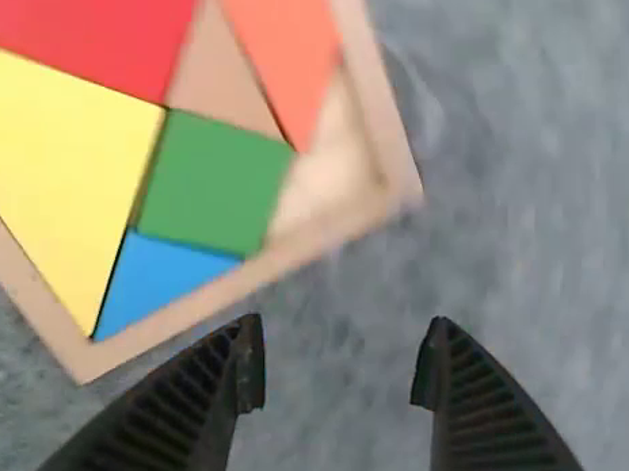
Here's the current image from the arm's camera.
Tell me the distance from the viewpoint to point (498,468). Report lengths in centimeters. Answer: Around 8.8 cm.
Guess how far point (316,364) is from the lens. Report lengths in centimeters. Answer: 21.3 cm from the camera.
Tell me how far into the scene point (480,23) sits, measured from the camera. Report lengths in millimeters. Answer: About 194 mm.
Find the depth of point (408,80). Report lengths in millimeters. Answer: Estimated at 191 mm.
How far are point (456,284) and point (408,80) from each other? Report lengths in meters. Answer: approx 0.077 m
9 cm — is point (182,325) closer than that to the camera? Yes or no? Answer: no
